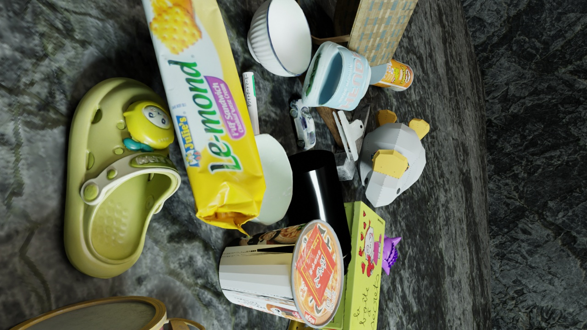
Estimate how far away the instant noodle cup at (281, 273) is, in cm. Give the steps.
Edge pixels: (218, 273), (344, 273)
Physical size across the view ~ 15.7 cm
Apparent size = 344 - 218 = 126 px
Focal length ~ 420 px
Distance from the camera = focal length * physical size / apparent size = 420 * 15.7 / 126 = 52.3 cm
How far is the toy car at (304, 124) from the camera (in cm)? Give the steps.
Edge pixels: (296, 99), (309, 149)
Physical size across the view ~ 8.9 cm
Apparent size = sqrt((309 - 296)**2 + (149 - 99)**2) = 52 px
Distance from the camera = focal length * physical size / apparent size = 420 * 8.9 / 52 = 71.9 cm
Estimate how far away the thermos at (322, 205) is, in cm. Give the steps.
Edge pixels: (322, 150), (345, 274)
Physical size across the view ~ 19.6 cm
Apparent size = sqrt((345 - 322)**2 + (274 - 150)**2) = 126 px
Distance from the camera = focal length * physical size / apparent size = 420 * 19.6 / 126 = 65.3 cm
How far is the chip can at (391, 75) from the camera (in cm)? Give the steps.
Edge pixels: (371, 75), (413, 75)
Physical size across the view ~ 10.6 cm
Apparent size = 413 - 371 = 42 px
Distance from the camera = focal length * physical size / apparent size = 420 * 10.6 / 42 = 106.0 cm
